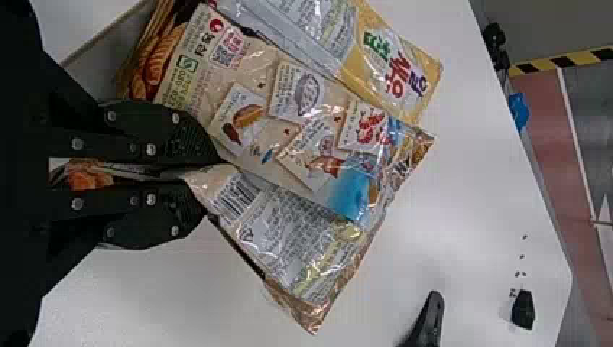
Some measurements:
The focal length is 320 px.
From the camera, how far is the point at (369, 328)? I'd estimate 378mm.
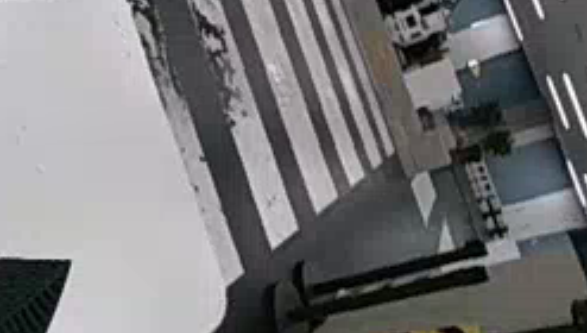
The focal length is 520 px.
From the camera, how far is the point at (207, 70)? I'd estimate 2442mm.
